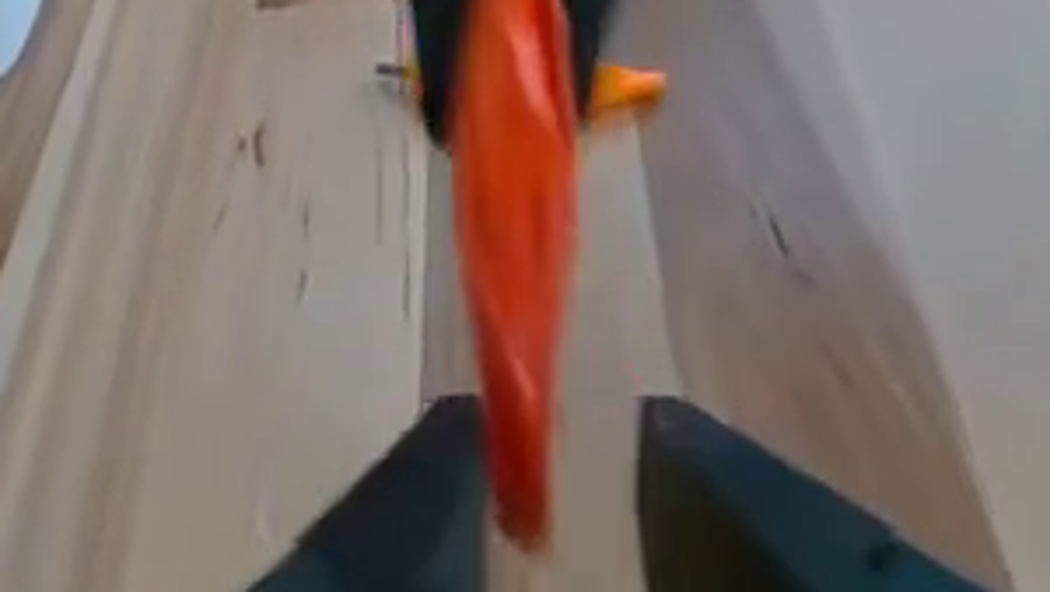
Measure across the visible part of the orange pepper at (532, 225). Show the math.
Actual size ≈ 1.0 cm
Edge pixels: (460, 225), (575, 225)
Apparent size = 575 − 460 = 115 px
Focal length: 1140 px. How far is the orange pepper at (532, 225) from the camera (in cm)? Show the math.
Distance = focal length × actual size ÷ apparent size = 1140 × 1.0 ÷ 115 = 9.9 cm
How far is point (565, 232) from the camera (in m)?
0.103
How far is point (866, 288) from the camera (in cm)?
20.2
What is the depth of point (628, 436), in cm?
18.8
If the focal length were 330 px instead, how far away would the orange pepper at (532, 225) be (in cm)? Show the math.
Distance = focal length × actual size ÷ apparent size = 330 × 1.0 ÷ 115 = 2.9 cm
